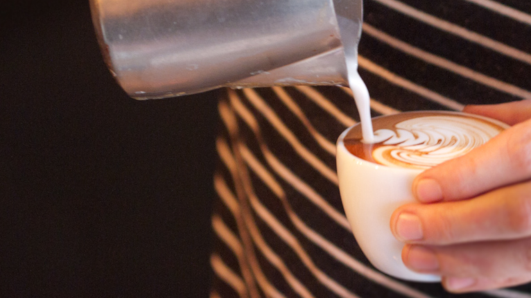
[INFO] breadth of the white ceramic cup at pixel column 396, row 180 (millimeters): 80
